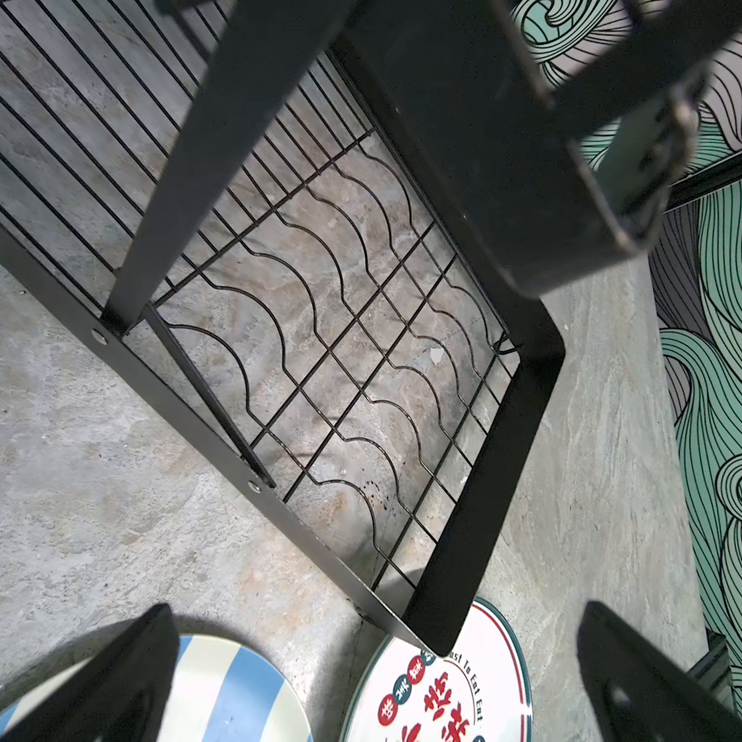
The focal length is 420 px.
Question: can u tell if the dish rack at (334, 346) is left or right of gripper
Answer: left

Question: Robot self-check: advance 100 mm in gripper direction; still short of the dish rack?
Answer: yes

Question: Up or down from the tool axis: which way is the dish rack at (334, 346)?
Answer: down

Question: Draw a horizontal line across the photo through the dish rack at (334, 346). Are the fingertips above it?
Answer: no

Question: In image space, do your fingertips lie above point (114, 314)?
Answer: no

